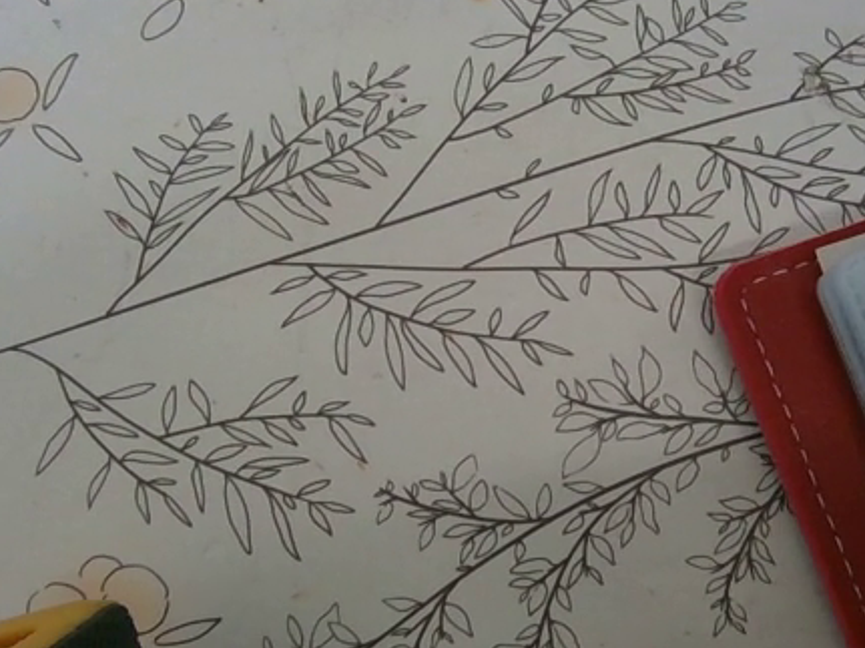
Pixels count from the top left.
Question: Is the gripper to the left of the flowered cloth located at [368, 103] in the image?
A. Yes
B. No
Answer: B

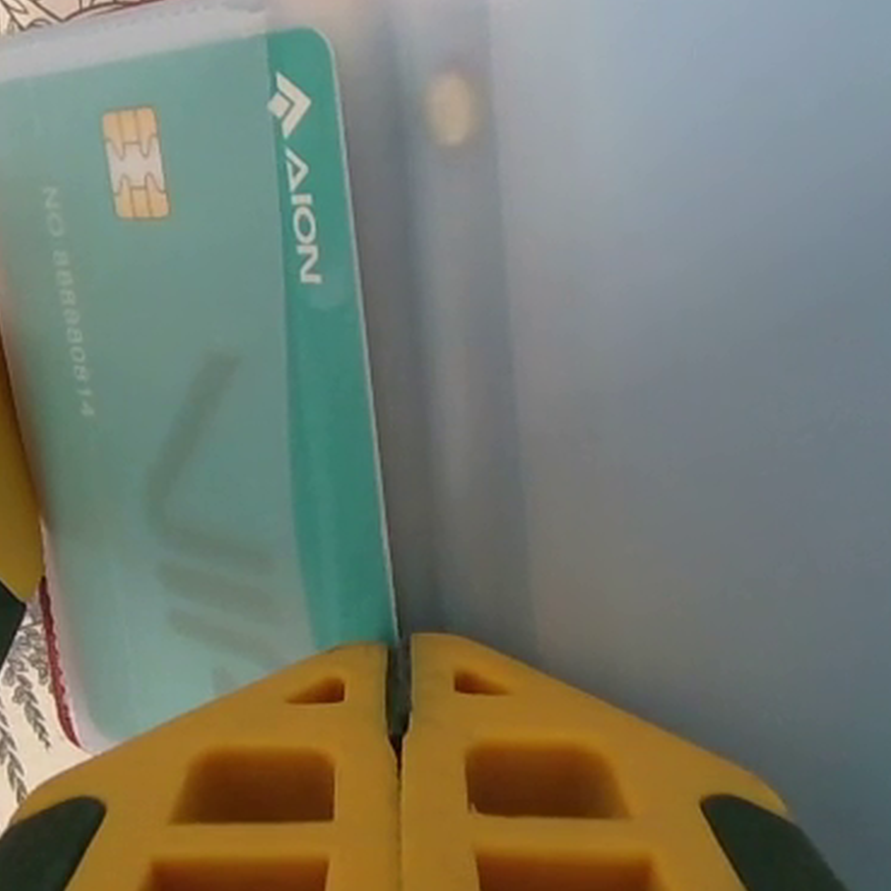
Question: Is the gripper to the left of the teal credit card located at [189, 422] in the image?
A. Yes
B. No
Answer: B

